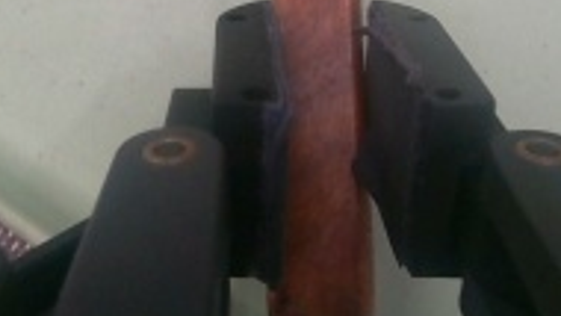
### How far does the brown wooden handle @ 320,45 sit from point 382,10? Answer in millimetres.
12 mm.

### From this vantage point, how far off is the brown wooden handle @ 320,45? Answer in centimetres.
9.7 cm.

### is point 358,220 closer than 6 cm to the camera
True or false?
False.

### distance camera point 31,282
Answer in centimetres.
7.1 cm.

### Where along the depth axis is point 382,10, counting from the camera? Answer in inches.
3.9 in.

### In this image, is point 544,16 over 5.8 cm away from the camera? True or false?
True.

